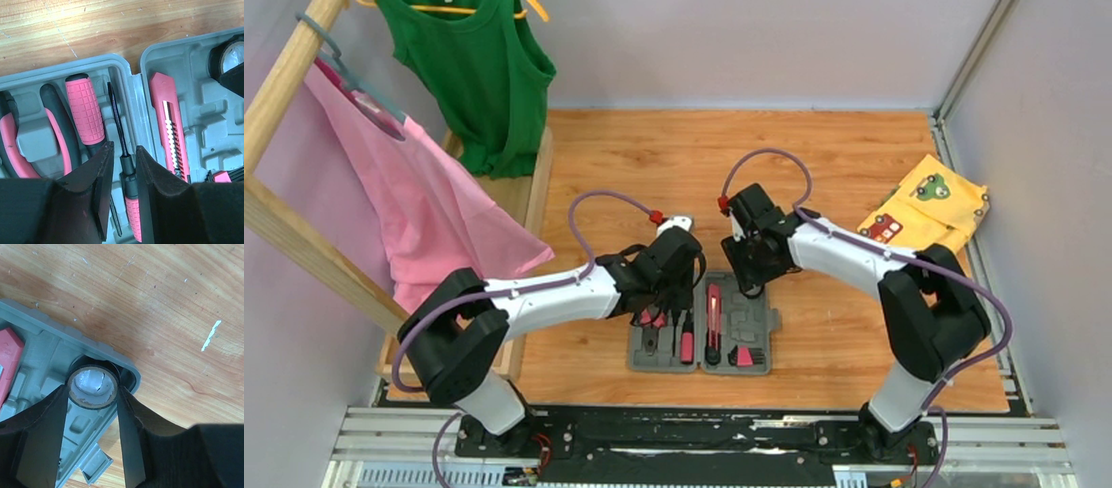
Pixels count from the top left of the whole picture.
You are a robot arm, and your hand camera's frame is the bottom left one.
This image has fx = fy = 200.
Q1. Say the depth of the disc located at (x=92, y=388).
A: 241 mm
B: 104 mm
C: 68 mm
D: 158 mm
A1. D: 158 mm

